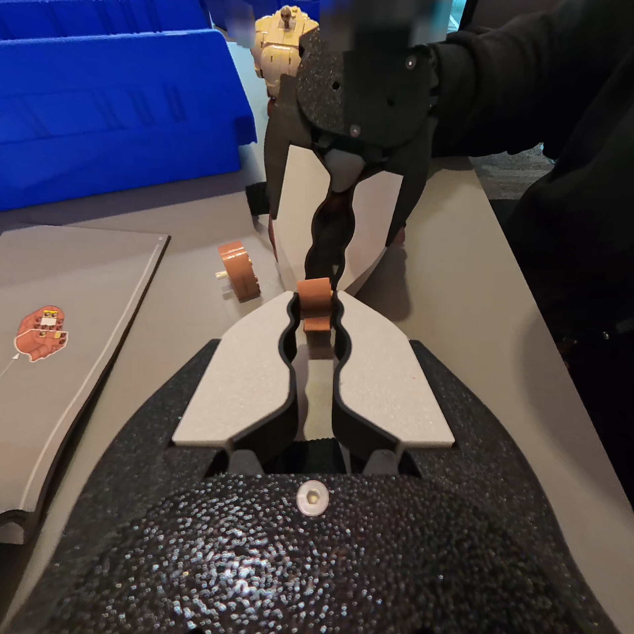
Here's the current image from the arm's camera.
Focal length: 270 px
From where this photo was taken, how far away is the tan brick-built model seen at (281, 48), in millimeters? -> 254 millimeters
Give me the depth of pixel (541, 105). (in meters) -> 0.25 meters
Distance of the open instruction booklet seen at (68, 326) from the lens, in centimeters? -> 17 centimeters
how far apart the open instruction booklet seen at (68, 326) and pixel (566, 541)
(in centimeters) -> 31 centimeters
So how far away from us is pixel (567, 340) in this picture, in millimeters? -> 207 millimeters
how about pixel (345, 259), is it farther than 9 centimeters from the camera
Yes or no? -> yes
